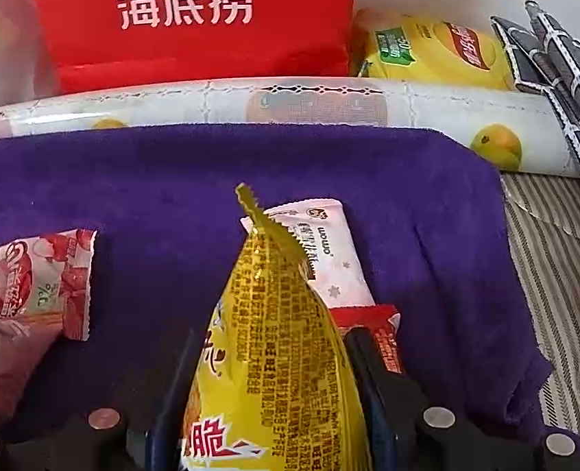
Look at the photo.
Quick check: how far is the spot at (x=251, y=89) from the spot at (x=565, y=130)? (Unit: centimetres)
21.3 centimeters.

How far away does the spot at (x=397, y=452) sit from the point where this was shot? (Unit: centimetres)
7.0 centimeters.

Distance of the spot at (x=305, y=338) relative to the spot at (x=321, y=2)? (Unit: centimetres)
22.1 centimeters.

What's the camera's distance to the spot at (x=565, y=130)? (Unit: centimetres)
23.7 centimeters.

